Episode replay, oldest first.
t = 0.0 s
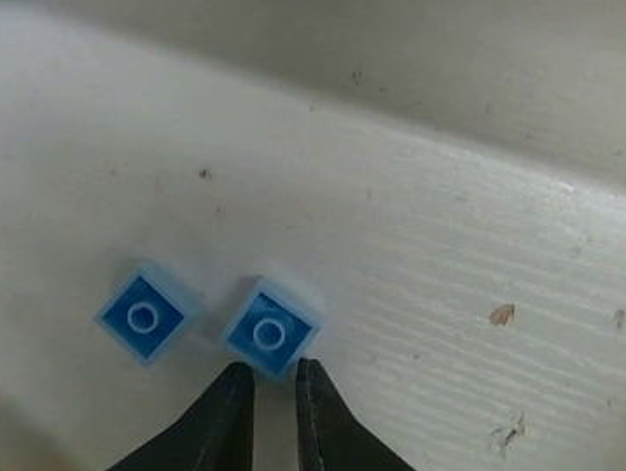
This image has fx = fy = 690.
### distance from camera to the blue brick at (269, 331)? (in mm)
About 144 mm.

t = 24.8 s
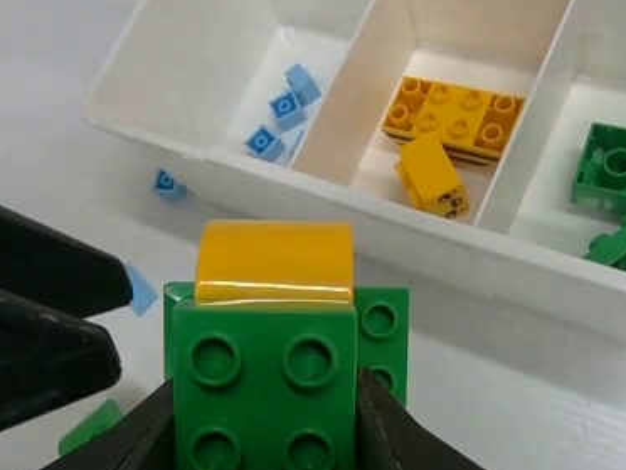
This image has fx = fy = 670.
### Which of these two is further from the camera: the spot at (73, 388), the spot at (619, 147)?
The spot at (619, 147).

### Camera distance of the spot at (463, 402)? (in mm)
About 298 mm.

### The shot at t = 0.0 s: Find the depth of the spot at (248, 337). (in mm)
About 145 mm.

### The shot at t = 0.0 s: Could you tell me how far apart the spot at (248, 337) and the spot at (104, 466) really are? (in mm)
About 50 mm.

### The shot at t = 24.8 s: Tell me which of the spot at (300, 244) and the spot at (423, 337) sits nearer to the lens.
The spot at (300, 244).

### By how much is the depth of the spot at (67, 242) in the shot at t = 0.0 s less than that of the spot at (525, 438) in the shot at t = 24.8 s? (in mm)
131 mm.

